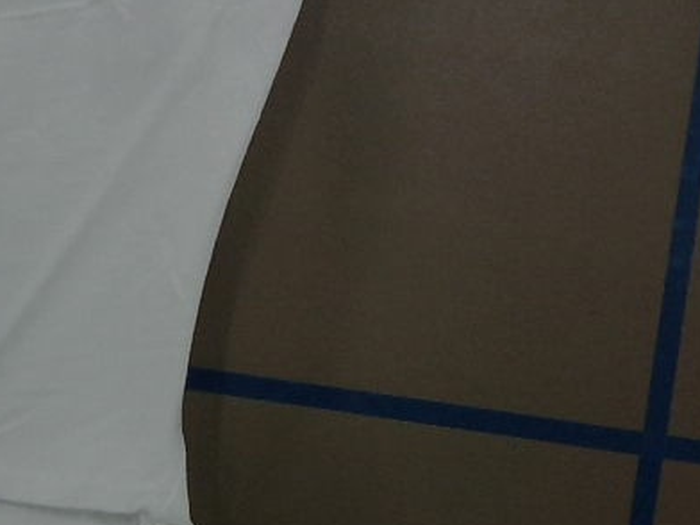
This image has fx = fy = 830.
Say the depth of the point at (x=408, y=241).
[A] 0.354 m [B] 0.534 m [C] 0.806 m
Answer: A
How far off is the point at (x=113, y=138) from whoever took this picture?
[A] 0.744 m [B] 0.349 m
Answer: B
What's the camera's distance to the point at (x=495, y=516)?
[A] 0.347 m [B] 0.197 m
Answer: A
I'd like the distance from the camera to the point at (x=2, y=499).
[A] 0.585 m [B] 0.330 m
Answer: B
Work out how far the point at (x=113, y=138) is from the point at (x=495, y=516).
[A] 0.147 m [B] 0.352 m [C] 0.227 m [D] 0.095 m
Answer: C
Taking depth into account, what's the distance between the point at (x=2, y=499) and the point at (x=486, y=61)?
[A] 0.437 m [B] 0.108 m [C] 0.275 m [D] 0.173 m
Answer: C
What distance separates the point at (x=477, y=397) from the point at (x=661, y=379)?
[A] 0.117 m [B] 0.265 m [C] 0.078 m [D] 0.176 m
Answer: C
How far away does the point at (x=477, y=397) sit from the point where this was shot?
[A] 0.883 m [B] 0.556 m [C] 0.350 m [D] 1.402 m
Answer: C
